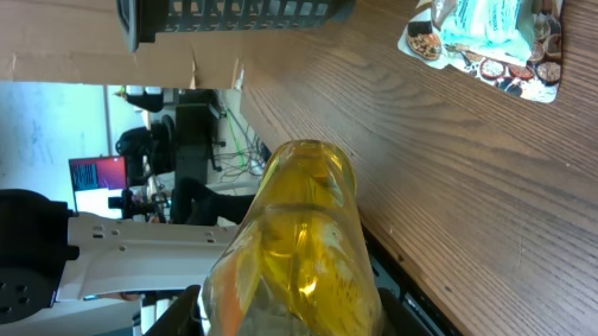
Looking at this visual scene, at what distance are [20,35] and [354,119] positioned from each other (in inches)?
26.33

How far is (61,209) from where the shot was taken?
33.5cm

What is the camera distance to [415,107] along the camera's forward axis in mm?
425

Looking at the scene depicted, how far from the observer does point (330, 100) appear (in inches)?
22.79

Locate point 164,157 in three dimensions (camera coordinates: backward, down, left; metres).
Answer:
(-3.956, -0.111, 1.385)

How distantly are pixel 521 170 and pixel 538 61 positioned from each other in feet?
0.298

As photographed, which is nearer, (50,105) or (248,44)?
(248,44)

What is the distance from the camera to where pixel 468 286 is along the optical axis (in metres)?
0.378

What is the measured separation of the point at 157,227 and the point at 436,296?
0.301 m

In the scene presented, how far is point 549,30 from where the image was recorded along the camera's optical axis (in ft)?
0.905

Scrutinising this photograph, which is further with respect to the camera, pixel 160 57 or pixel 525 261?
pixel 160 57

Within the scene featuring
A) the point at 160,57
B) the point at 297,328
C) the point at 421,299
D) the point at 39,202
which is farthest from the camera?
the point at 160,57

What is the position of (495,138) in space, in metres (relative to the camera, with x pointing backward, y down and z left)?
(-0.341, -0.027, -0.175)

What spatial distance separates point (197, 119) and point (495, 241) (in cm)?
377.0

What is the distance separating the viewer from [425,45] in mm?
360

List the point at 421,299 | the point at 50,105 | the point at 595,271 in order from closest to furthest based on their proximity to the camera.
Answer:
the point at 595,271 → the point at 421,299 → the point at 50,105

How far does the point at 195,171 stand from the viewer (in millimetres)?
4044

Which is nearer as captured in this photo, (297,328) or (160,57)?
(297,328)

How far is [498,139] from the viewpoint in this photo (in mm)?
339

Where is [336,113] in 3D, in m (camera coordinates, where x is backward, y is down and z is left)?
(-0.565, -0.080, -0.055)

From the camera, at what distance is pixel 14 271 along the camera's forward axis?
0.276 metres

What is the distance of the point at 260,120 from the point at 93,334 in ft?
13.491

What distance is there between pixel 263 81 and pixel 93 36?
362 millimetres
